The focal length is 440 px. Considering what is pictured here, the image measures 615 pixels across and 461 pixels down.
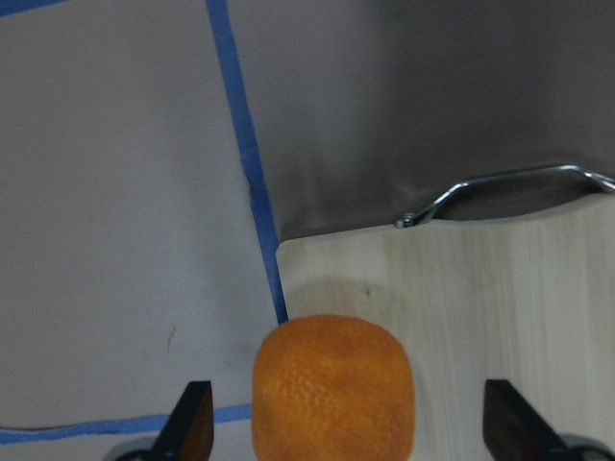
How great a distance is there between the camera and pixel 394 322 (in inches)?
8.20

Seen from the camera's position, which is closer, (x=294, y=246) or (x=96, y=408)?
(x=294, y=246)

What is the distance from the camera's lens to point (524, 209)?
0.199 meters

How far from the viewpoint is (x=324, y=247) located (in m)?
0.207

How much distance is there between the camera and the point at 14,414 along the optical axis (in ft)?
0.837

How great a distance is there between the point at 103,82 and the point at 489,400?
206 millimetres

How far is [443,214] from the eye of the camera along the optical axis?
8.04 inches

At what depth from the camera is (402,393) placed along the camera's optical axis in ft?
0.552

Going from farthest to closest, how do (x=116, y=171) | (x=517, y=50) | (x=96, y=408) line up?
(x=96, y=408) > (x=116, y=171) > (x=517, y=50)

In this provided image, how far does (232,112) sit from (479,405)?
18.4 cm

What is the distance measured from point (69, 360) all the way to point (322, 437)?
6.40 inches

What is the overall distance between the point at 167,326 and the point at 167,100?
11.4 cm

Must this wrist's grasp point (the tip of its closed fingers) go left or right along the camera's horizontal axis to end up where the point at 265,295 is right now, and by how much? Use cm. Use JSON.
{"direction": "left", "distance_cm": 3.5}

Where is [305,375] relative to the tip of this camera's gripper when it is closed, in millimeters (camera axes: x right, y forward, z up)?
(-14, 2, 5)

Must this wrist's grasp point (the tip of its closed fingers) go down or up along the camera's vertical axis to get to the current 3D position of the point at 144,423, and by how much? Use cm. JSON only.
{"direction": "down", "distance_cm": 5.1}

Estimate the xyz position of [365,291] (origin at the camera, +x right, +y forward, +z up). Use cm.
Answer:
(2.5, 20.7, -2.9)

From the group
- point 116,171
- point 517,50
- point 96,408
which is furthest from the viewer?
point 96,408

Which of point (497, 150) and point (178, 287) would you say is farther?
point (178, 287)

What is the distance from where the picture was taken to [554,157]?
0.195 meters

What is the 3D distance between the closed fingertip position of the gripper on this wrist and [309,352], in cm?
1.9

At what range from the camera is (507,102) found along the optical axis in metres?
0.193

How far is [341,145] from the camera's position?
20.4 cm

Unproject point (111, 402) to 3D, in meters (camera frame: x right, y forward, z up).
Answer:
(-0.111, 0.247, -0.096)

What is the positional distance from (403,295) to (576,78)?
119 millimetres

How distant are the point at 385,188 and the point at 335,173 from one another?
24 mm

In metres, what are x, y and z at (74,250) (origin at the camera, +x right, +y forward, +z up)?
(-0.121, 0.227, -0.010)
